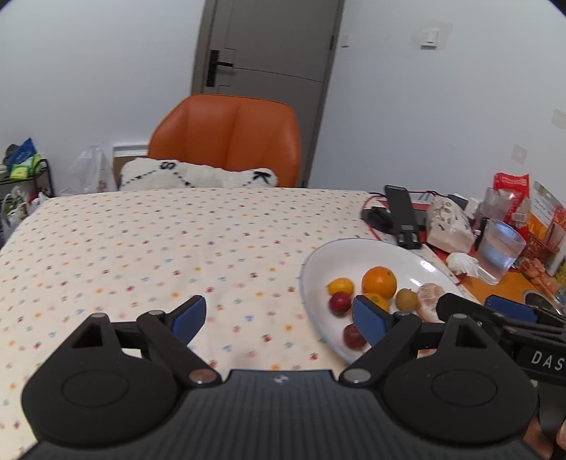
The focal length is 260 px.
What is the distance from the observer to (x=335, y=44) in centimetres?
140.3

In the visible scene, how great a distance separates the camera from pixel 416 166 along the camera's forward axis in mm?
1001

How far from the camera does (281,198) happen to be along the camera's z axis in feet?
1.623

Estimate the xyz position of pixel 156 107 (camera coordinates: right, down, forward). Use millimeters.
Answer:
(-758, -786, 1338)

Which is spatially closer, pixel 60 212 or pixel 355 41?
pixel 60 212

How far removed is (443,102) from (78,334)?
1174 millimetres

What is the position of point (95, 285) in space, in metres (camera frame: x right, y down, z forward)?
(-0.205, 0.054, 0.235)

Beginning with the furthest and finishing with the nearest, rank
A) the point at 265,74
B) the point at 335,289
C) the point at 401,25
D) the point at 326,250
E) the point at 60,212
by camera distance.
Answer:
the point at 265,74 > the point at 401,25 > the point at 60,212 > the point at 326,250 > the point at 335,289

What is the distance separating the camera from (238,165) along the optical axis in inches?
30.69

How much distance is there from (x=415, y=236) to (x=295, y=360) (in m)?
0.331

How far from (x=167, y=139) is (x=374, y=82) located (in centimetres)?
108.4

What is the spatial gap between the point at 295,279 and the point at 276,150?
1.653ft

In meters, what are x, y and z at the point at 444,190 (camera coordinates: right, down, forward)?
(0.637, -0.180, 0.876)

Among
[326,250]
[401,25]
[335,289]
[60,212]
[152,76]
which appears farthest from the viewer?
[152,76]

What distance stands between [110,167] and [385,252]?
5.214ft

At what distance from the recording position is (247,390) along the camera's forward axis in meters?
0.054

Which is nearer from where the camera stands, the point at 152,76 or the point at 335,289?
the point at 335,289

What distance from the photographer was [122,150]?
4.538 ft

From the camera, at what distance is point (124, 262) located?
275mm

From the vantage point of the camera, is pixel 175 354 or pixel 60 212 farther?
pixel 60 212

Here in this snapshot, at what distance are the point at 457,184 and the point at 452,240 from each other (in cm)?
57.7

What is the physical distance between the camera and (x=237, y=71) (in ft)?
4.474

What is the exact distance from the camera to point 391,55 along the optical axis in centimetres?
100.3
